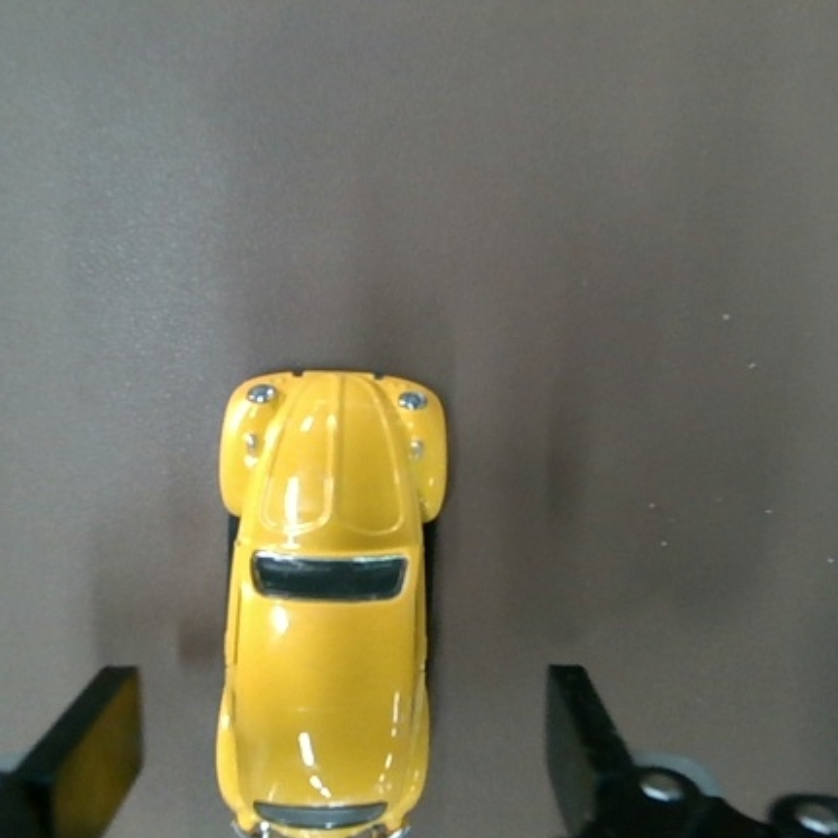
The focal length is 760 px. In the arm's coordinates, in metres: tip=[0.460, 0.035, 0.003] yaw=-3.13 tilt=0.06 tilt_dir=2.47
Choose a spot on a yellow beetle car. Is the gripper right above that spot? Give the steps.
Yellow beetle car: pixel (328, 597)
Spot straight below the gripper: (344, 685)
Offset right in the picture ~ -0.002 m
Offset up in the picture ~ 0.028 m
Picture right, in the arm's axes = (cos(yaw), sin(yaw)) = (cos(-3.13), sin(-3.13)) = (-1.000, -0.012)
Picture up, in the arm's axes = (-sin(yaw), cos(yaw)) = (0.012, -1.000)
Move = offset right * picture right + offset up * picture up = -0.002 * (-1.000, -0.012) + 0.028 * (0.012, -1.000) = (0.002, -0.028) m
Goal = tip + move = (0.460, 0.035) + (0.002, -0.028) = (0.462, 0.007) m
Distance to move = sqrt(0.002**2 + (-0.028)**2) = 0.028 m
Lined up (within 0.02 m)? 0.028 >= 0.02, so no
